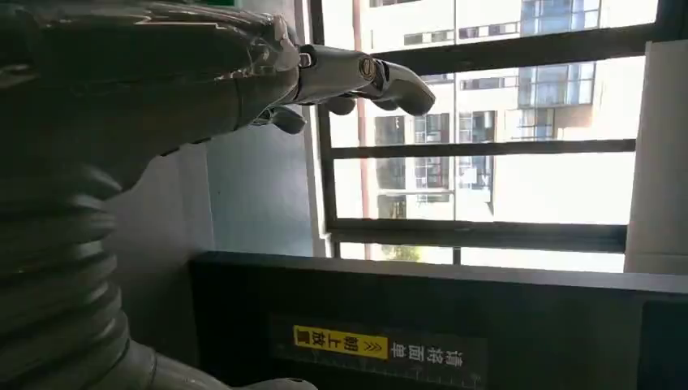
The distance from the camera to the spot at pixel (672, 171) is 1.682 m.
The additional distance from the camera to the spot at pixel (480, 236), beyond the spot at pixel (344, 283), is 1.891 m.
The distance separating the spot at pixel (396, 314) and the spot at pixel (589, 148) is roughly 2.273 m.
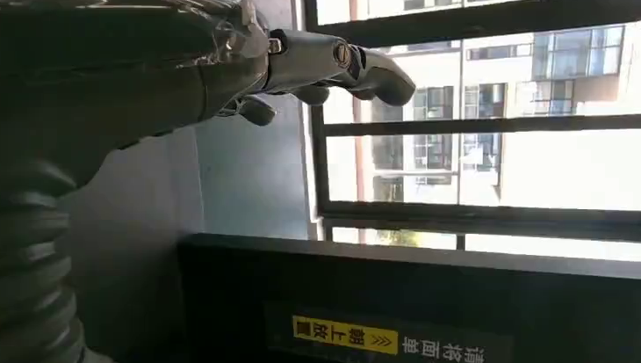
The distance from the camera to the spot at pixel (514, 336) is 0.255 m.
The distance separating the spot at pixel (109, 341) and the spot at pixel (552, 319) is roughly 0.312 m.
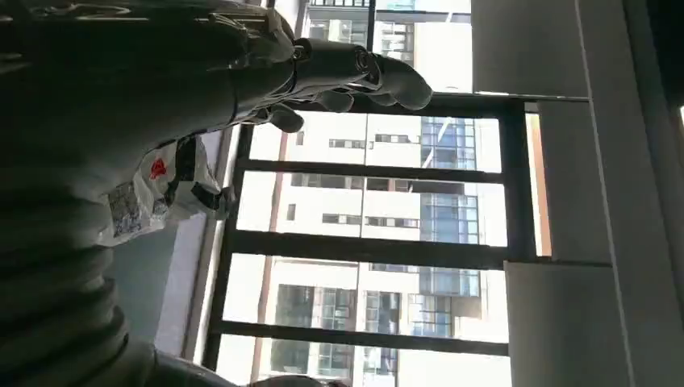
The distance from the camera to the spot at pixel (497, 264) is 2.269 m.
The distance separating the spot at pixel (444, 267) and the spot at pixel (497, 264) is roughly 0.339 m.
